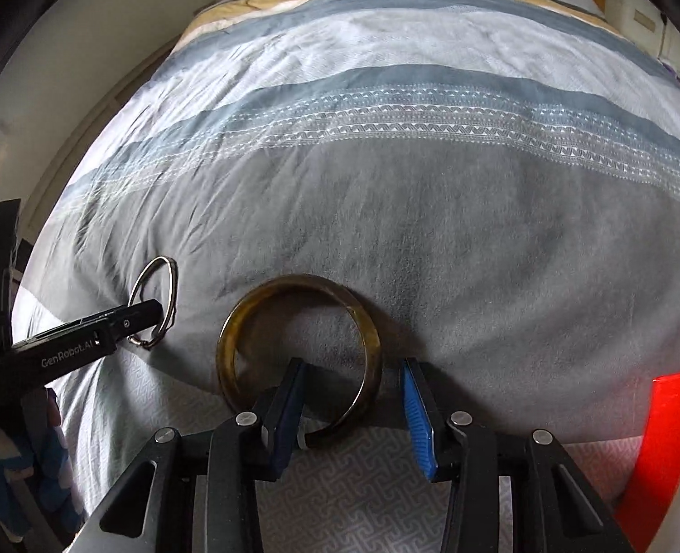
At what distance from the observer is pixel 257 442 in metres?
0.07

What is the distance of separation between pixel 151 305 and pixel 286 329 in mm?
94

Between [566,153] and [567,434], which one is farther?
[566,153]

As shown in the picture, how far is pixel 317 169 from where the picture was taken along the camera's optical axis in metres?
0.15

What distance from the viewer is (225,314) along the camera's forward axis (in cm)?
12.9

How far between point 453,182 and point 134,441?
9.28 inches

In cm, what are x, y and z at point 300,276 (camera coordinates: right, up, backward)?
(-1.7, 0.0, -12.0)

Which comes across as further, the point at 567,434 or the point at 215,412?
the point at 215,412

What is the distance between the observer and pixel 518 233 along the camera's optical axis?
10.7cm

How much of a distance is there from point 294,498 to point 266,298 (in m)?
0.09

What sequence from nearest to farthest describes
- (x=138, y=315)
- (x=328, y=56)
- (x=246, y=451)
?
1. (x=246, y=451)
2. (x=138, y=315)
3. (x=328, y=56)

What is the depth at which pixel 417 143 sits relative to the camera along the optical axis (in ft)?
0.47

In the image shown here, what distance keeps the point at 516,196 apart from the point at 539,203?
0.01 metres

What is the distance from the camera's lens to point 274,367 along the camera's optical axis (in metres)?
0.11

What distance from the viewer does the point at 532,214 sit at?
10.9 cm

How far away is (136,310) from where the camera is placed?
0.13 meters

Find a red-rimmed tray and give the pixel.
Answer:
[663, 438]

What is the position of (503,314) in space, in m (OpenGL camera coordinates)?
(0.064, -0.014, -0.096)
